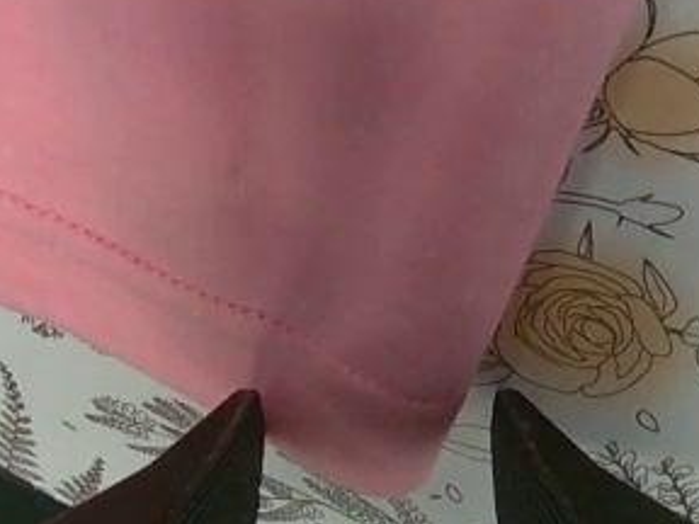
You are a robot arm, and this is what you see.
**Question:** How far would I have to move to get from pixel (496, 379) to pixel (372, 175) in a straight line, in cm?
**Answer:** 4.1 cm.

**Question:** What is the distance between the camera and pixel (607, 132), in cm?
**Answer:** 11.5 cm.

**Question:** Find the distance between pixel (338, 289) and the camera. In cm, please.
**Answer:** 13.8 cm.

